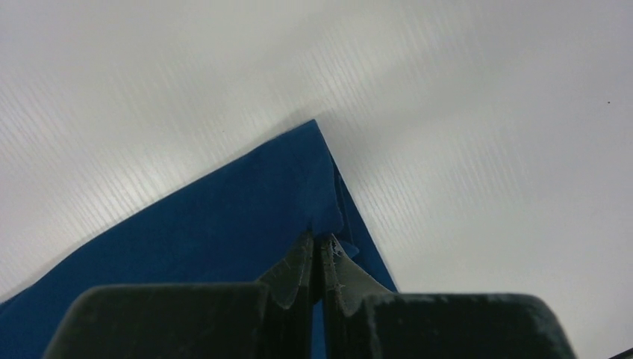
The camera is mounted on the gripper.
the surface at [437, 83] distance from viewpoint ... 20 cm
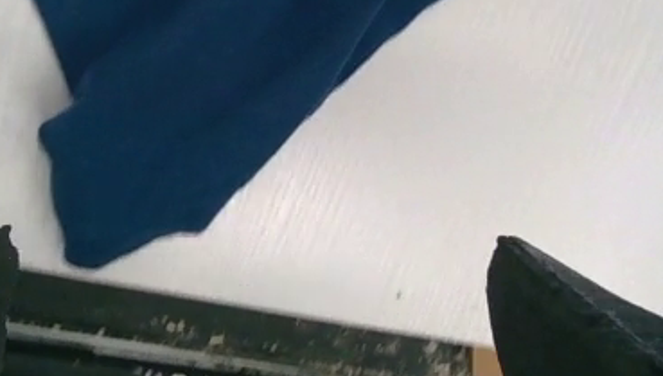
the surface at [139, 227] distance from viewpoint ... 28 cm
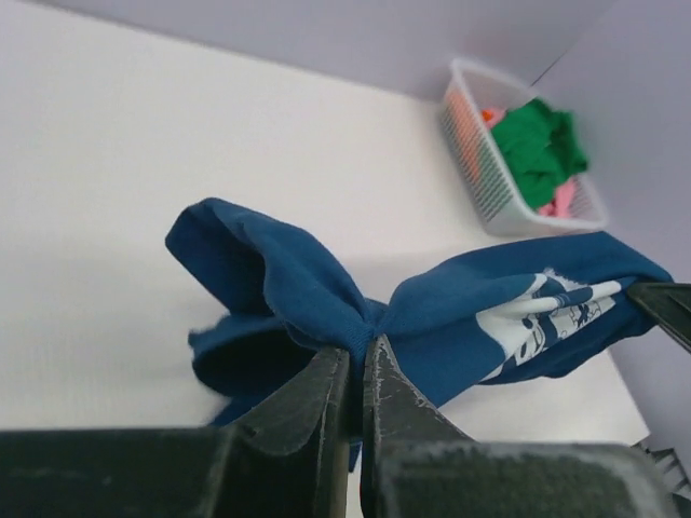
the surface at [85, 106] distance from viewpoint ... 52 cm
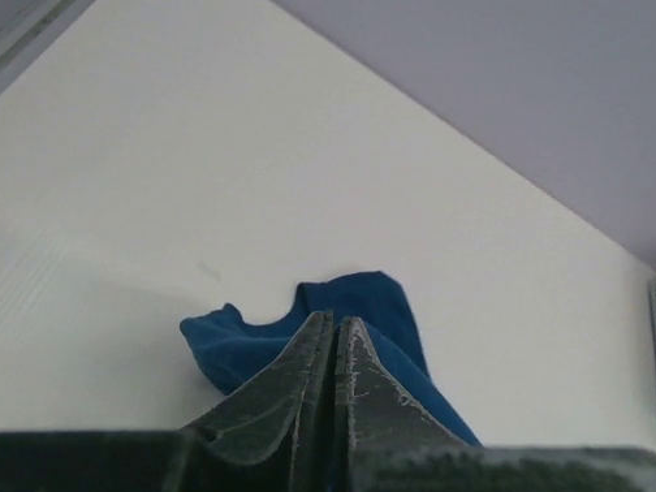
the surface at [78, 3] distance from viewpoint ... 62 cm
